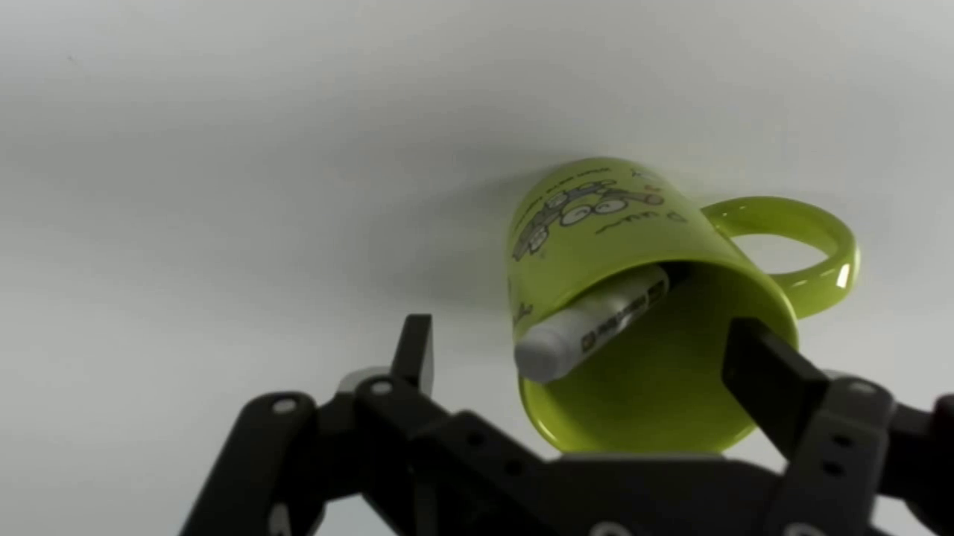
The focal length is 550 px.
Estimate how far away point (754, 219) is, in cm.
22.5
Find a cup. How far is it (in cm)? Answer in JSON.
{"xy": [604, 218], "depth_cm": 17.7}
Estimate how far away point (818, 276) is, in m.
0.179
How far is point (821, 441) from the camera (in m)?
0.091
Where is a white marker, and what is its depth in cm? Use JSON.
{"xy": [564, 339], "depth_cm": 14.0}
